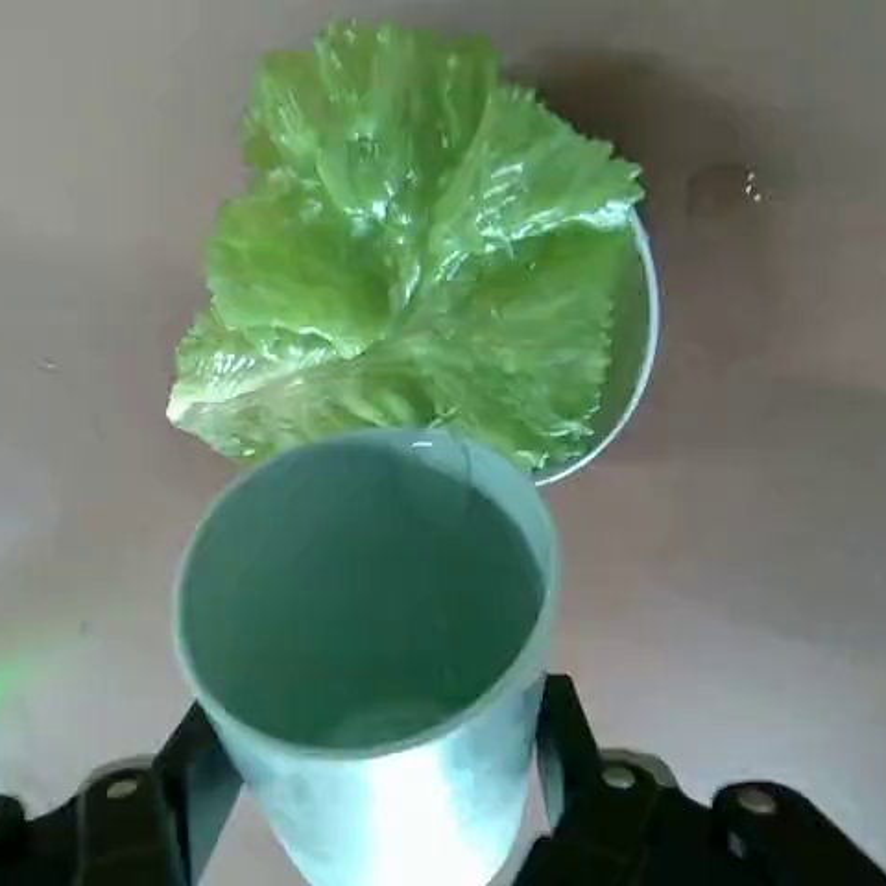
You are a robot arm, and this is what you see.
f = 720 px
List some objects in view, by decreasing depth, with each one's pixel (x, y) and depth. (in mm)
1. green lettuce leaf: [414, 240], 190 mm
2. white bowl: [632, 359], 186 mm

